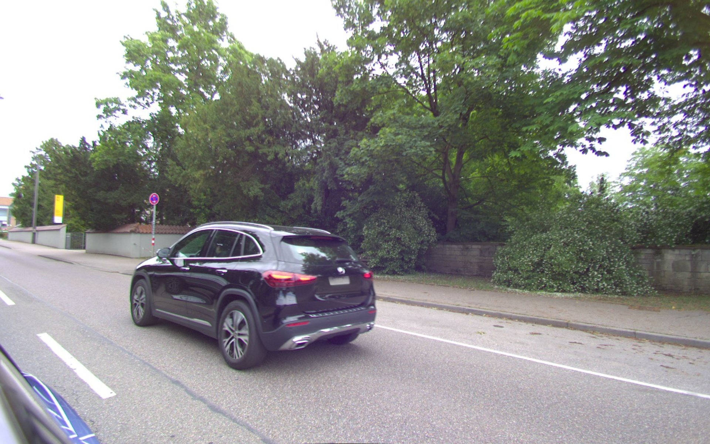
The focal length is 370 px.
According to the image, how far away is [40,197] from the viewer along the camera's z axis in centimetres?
4697

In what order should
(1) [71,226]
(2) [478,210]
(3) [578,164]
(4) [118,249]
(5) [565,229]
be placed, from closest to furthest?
(5) [565,229]
(3) [578,164]
(2) [478,210]
(4) [118,249]
(1) [71,226]

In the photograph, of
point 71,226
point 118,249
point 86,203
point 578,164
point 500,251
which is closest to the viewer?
point 500,251

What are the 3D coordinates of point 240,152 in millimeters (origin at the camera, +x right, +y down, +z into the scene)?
(-5289, -3217, 17911)

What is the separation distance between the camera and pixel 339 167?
14.2 metres

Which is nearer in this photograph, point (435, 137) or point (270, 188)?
point (435, 137)

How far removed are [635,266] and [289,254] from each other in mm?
10816

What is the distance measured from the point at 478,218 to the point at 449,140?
13.7 ft

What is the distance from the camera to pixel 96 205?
22.9 m

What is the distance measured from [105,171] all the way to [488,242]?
21706 mm

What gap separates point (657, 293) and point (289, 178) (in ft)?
47.4

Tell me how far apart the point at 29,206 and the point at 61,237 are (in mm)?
20859

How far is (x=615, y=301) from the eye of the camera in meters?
8.91

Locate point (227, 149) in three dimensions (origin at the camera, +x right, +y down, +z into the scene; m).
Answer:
(-5.34, -3.04, 16.18)

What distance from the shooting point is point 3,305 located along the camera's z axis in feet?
23.3

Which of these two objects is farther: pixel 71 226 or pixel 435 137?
pixel 71 226

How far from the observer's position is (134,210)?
86.2 feet

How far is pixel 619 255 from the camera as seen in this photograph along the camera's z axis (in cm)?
1006

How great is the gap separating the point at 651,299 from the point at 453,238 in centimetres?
683

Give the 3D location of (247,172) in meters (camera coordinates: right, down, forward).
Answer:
(-4.69, -2.16, 16.93)

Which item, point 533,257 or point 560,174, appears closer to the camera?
point 533,257

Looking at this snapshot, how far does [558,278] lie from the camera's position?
10.1 m

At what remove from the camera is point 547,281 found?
404 inches
